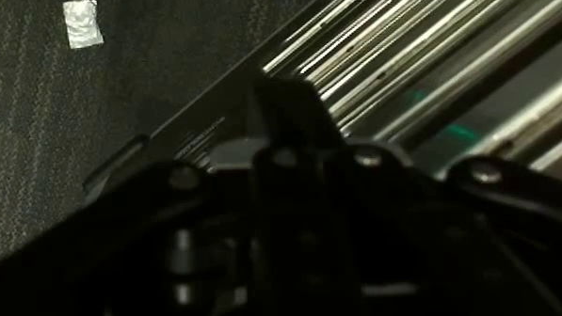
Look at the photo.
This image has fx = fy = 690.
How far is it from the spot at x=83, y=67 over to the white scrap at x=83, y=23?
[A] 4.4 cm
[B] 6.7 cm
[C] 10.1 cm
[D] 2.9 cm
Answer: [B]
distance from camera to the white scrap at x=83, y=23?
[A] 101.9 cm
[B] 220.9 cm
Answer: [A]
What's the depth of the spot at x=271, y=12 in this frame?
[A] 102.3 cm
[B] 62.3 cm
Answer: [A]
Camera-to-spot at x=93, y=126 range?
[A] 207.7 cm
[B] 104.8 cm
Answer: [B]
